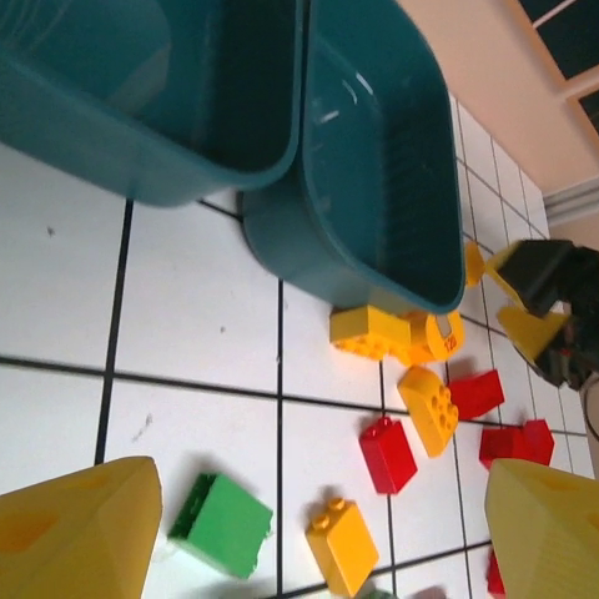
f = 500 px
Q: From the camera's view, the space between the yellow brick near x=341, y=545 and the green brick near x=219, y=524 lies on which side of the yellow brick near x=341, y=545, right or left?
A: left
Q: Using column numbers that increase to the right, is the column of the yellow brick near x=341, y=545 the smaller number compared with the green brick near x=219, y=524?
A: no
